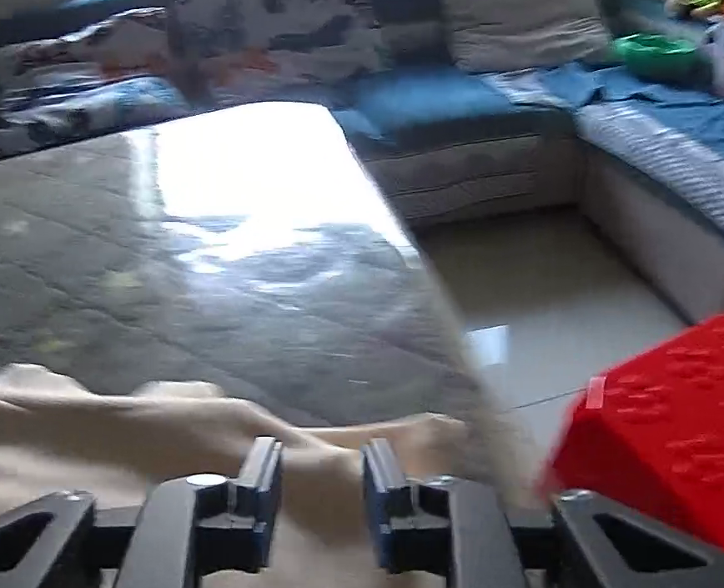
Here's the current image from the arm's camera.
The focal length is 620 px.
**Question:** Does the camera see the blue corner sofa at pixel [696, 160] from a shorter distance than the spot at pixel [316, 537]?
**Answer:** No

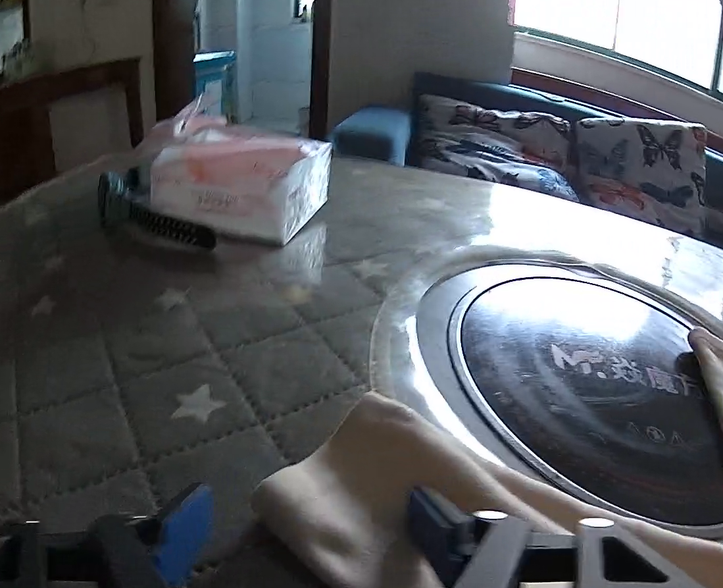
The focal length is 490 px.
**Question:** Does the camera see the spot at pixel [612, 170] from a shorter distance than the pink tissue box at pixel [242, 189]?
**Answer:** No

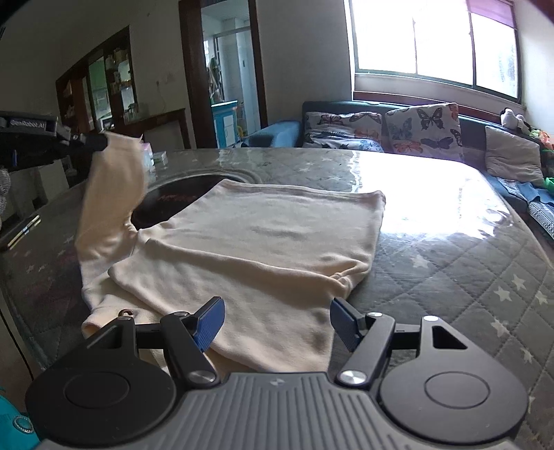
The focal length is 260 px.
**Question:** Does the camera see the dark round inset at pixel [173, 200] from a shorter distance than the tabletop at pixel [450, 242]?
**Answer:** No

